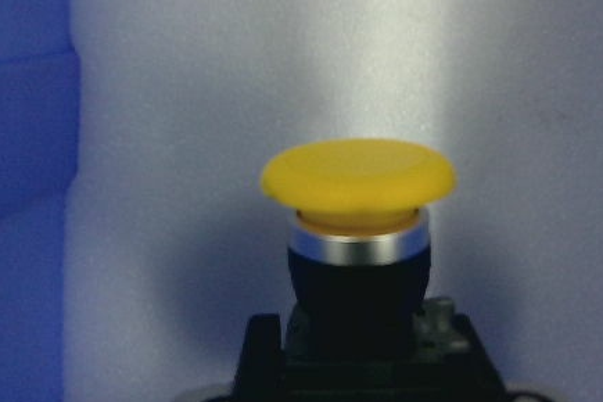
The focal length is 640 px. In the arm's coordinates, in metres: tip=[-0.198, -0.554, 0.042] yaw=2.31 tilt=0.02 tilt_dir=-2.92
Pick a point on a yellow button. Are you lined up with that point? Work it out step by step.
Yellow button: pixel (361, 185)
Going straight down, the gripper lands at: (357, 354)
Error right in the picture: about 0.000 m
Error up in the picture: about 0.047 m
Picture right, in the arm's axes = (cos(yaw), sin(yaw)) = (cos(2.31), sin(2.31)) = (-0.674, 0.739)
Picture up, in the arm's axes = (-sin(yaw), cos(yaw)) = (-0.739, -0.674)
Move = error right * picture right + error up * picture up = 0.000 * (-0.674, 0.739) + 0.047 * (-0.739, -0.674) = (-0.035, -0.032) m
New position = tip + move = (-0.198, -0.554) + (-0.035, -0.032) = (-0.233, -0.586) m
Length of the move = sqrt((-0.035)^2 + (-0.032)^2) = 0.047 m
Lined up (within 0.02 m)? 0.047 >= 0.02, so no
